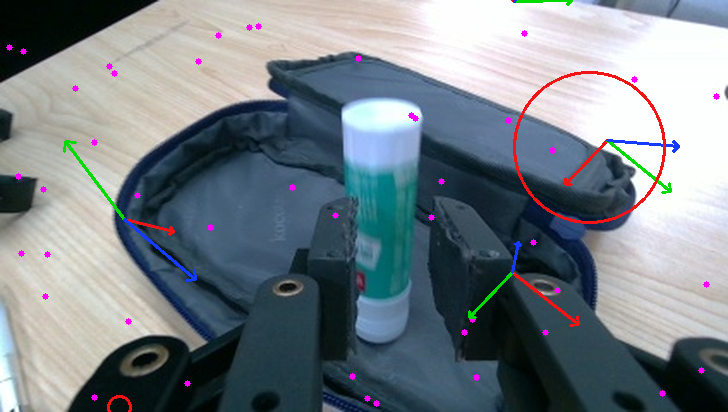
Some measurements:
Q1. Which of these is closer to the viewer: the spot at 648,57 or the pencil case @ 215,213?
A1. The pencil case @ 215,213.

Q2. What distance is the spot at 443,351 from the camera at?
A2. 16.1 cm.

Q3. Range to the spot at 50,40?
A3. 45.6 cm.

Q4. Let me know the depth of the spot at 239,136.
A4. 23.5 cm.

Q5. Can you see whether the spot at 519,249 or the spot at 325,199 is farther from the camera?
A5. The spot at 325,199.

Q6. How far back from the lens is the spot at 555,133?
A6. 20.6 cm.

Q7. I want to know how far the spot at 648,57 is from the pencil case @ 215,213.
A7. 33.1 cm.

